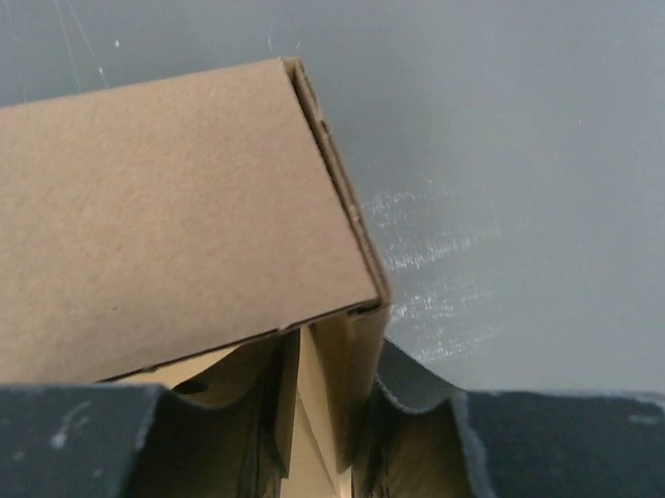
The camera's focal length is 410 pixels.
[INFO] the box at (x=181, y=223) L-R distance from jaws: 0.026 m to the left.
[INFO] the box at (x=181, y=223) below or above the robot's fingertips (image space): Above.
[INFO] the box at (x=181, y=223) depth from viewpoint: 0.080 m.
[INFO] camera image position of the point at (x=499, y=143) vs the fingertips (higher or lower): Higher.
